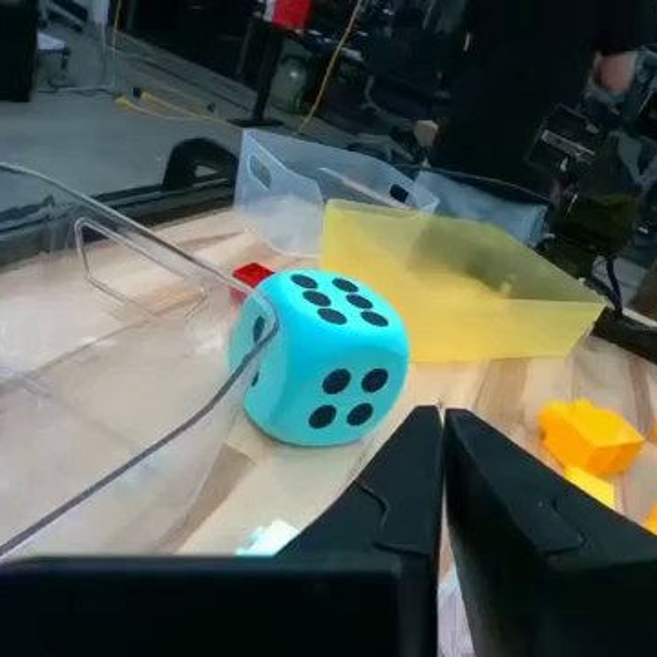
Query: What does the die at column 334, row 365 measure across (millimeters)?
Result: 81 mm.
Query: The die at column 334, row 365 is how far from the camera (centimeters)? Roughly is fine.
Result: 32 cm.
